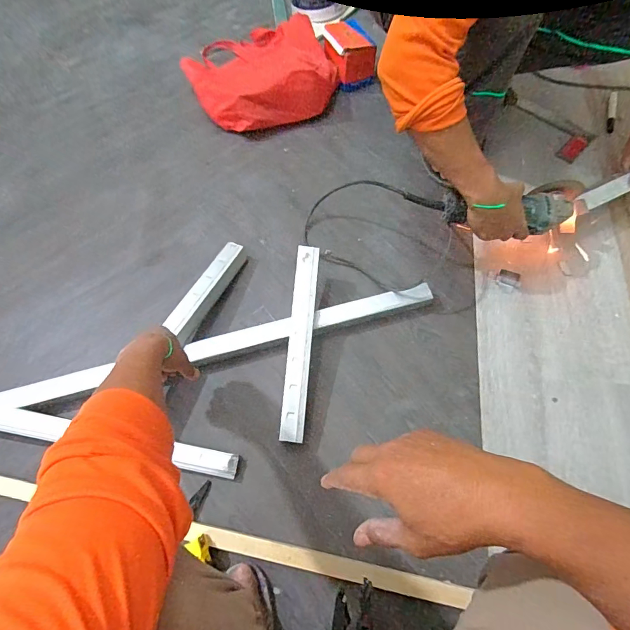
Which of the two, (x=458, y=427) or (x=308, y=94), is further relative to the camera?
(x=308, y=94)

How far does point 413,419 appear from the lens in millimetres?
702

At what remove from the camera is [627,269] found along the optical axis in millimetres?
813

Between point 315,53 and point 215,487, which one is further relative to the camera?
point 315,53

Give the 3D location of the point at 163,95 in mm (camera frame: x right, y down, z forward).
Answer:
(-407, -591, 1066)

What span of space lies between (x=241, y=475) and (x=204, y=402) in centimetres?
14.7

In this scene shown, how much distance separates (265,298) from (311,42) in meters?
0.688

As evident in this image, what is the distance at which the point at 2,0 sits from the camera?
125.6cm

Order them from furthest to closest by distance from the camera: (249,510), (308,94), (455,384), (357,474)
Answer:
(308,94) > (455,384) > (249,510) > (357,474)

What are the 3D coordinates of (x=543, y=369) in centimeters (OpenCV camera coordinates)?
(42.6, 10.1, 73.4)

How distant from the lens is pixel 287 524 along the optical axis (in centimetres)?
64.4

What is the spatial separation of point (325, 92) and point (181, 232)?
18.53 inches

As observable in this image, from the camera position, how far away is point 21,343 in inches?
30.77

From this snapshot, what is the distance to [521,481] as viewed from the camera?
27.0 centimetres

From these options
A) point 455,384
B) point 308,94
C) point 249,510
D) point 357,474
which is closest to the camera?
point 357,474

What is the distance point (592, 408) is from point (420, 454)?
0.577m

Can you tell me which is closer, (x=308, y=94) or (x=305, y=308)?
(x=305, y=308)

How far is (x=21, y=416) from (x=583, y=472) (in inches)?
38.17

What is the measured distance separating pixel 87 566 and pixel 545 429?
0.705 m

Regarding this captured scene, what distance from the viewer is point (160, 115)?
102.4 cm

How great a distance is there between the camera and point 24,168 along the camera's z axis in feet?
3.122

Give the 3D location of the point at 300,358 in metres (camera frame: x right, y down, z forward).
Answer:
(-0.025, 0.076, 0.688)

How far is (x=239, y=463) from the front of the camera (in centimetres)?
68.5
